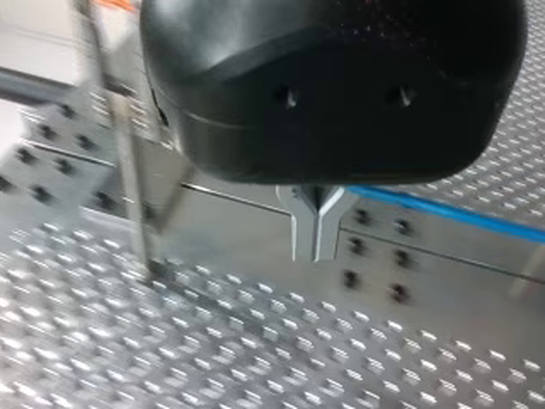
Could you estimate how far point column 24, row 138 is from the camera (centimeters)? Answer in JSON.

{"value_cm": 39.0}

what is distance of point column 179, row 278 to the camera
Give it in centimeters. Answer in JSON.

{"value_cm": 31.5}

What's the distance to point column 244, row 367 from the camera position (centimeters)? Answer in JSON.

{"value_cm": 27.8}

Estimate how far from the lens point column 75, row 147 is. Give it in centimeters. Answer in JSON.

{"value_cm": 39.0}

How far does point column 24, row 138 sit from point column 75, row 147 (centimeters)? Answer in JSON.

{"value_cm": 3.8}

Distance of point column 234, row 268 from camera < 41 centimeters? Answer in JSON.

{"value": true}

